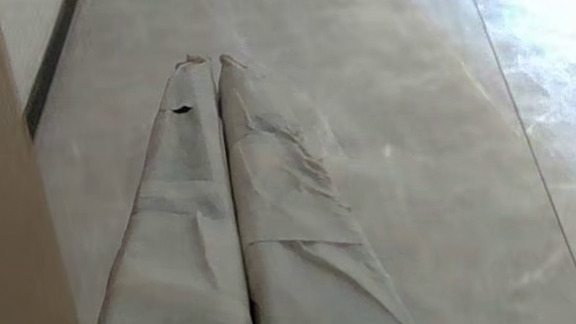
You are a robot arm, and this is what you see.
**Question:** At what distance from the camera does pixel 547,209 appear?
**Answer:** 992 mm.

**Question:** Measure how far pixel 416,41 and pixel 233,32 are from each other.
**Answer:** 330 mm.

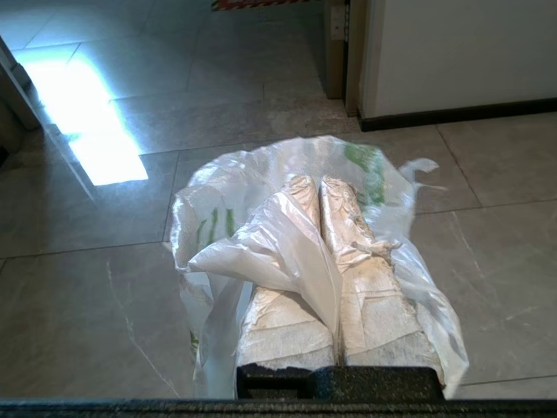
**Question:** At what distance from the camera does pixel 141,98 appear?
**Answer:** 1468 mm.

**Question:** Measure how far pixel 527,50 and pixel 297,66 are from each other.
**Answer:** 817 mm.

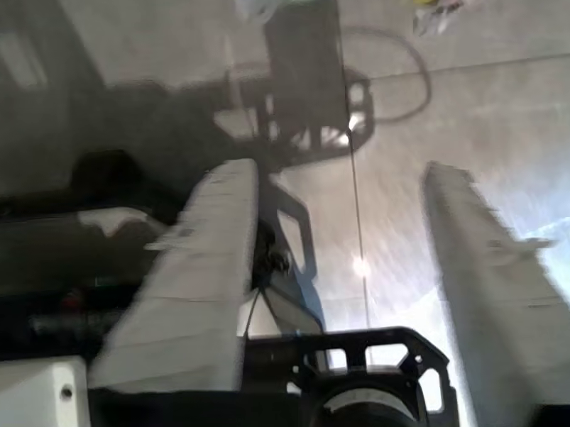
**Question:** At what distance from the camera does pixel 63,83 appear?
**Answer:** 704 mm.

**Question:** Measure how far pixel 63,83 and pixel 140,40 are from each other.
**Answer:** 143 mm.

